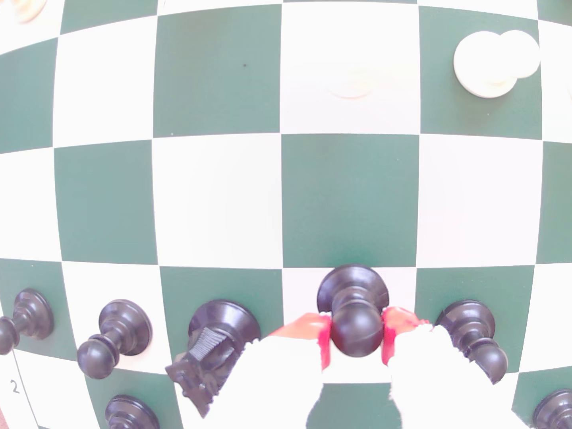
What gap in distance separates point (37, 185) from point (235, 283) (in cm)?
7.5

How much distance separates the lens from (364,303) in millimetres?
112

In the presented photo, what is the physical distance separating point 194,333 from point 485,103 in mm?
101

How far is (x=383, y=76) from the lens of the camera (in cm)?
12.5

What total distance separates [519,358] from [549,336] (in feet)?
0.04

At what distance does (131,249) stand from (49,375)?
0.07 m

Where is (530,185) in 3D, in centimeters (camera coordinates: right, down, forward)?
(6.9, -0.9, 12.5)

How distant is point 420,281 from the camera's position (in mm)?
133

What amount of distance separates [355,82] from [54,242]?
0.348ft

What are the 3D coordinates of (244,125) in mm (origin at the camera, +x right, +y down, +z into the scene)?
(-11, -24, 131)

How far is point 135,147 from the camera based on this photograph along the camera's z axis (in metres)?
0.14

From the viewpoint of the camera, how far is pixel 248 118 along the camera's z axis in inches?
5.14

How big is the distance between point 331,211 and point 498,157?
0.05m

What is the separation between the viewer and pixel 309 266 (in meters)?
0.14

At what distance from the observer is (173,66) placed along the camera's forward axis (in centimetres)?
13.0

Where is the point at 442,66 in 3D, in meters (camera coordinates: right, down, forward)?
(0.042, -0.041, 0.123)

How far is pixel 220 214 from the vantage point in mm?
136

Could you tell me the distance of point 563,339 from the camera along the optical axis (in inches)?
5.20
